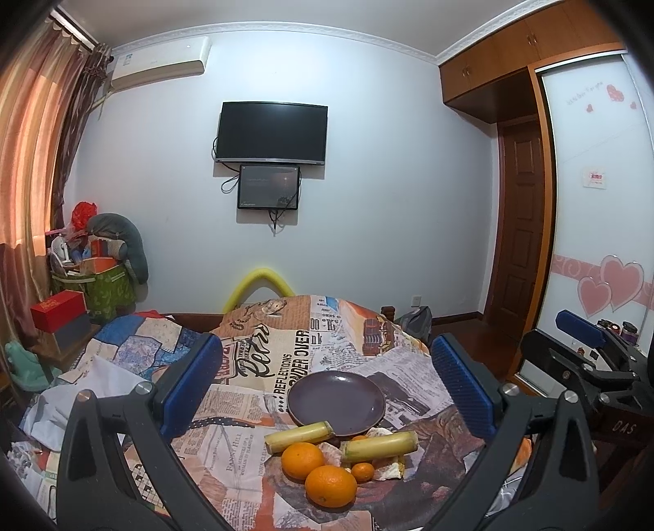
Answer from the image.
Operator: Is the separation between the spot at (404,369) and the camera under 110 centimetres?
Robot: Yes
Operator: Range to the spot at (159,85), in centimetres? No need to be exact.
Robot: 122 centimetres
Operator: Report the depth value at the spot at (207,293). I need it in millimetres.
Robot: 1635 millimetres
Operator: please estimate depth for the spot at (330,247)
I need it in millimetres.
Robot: 1786 millimetres
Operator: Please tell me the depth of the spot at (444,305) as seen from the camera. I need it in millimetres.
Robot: 2173 millimetres
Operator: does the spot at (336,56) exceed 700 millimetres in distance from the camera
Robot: Yes
